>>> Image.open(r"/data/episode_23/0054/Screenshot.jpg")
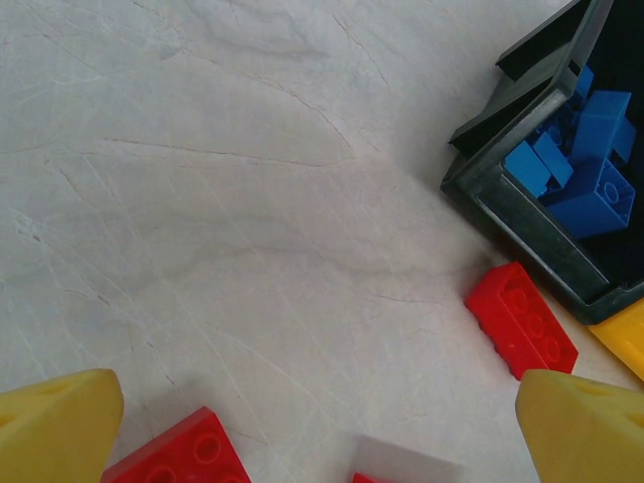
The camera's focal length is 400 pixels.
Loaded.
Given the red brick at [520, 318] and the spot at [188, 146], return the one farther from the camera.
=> The red brick at [520, 318]
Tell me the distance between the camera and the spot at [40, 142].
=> 5.9 in
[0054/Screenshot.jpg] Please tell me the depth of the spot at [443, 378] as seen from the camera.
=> 8.0 in
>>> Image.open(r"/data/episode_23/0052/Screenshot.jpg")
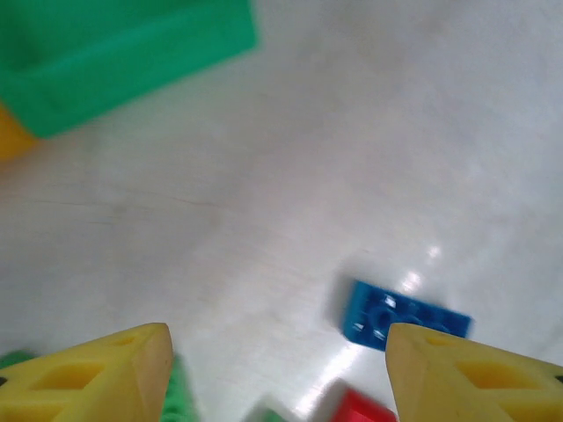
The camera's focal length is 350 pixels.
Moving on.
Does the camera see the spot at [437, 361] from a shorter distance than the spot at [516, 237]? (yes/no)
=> Yes
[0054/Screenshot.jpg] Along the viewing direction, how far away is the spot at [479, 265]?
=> 9.2 in
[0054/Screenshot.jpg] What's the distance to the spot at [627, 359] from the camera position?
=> 8.9 in
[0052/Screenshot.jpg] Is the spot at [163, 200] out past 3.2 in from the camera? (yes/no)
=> Yes
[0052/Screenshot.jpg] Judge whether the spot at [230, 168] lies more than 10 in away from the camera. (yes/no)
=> No
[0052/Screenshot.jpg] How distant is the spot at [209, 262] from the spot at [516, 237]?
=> 7.6 in
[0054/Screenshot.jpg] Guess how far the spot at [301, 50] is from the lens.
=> 8.4 in
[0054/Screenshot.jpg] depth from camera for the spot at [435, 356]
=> 8.1 in
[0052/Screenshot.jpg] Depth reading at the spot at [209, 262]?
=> 7.8 in
